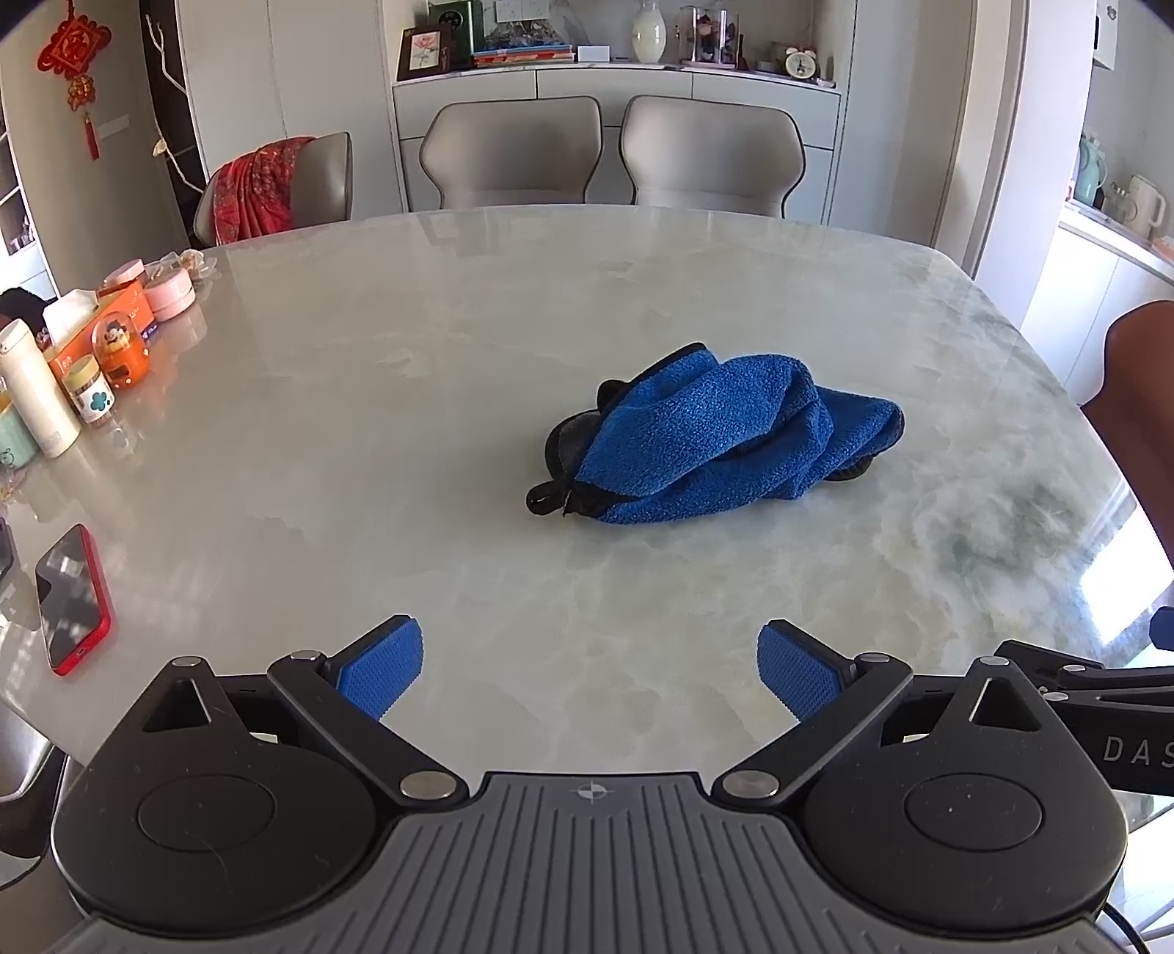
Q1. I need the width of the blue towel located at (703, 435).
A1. Approx. 107 mm.

